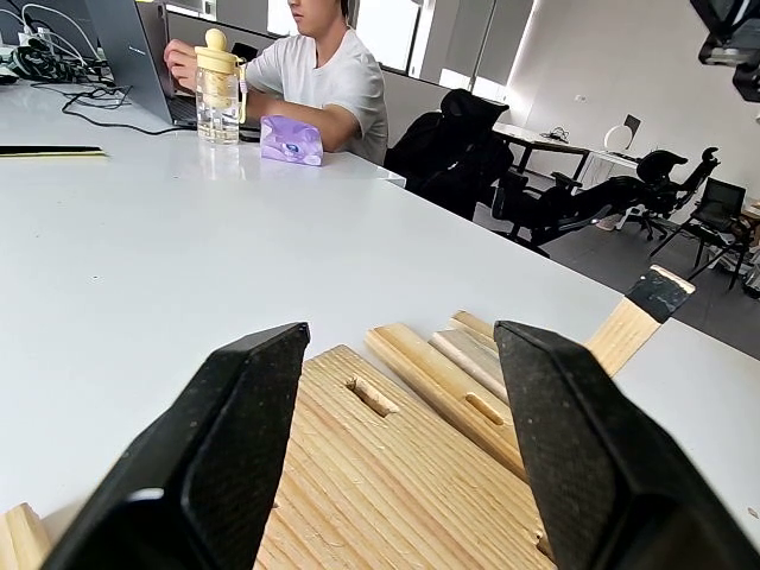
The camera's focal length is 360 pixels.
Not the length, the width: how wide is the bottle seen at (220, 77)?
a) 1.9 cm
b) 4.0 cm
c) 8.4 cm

c

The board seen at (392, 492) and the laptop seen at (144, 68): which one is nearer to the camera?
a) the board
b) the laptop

a

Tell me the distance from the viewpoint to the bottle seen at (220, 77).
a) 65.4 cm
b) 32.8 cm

a

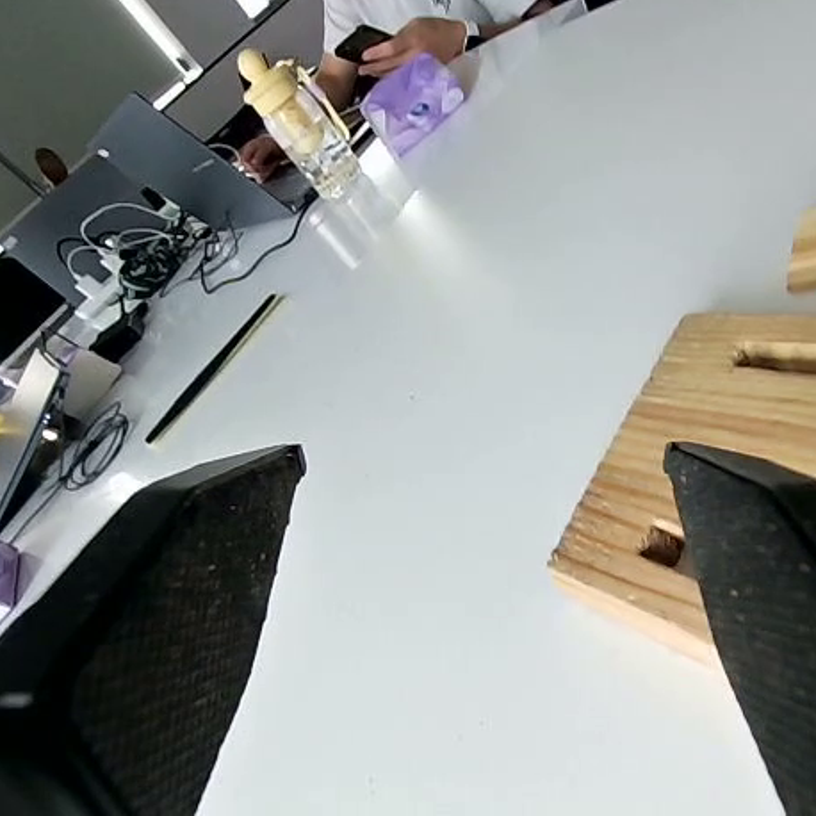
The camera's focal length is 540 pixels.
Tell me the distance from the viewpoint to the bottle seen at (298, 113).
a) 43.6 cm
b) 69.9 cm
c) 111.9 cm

b

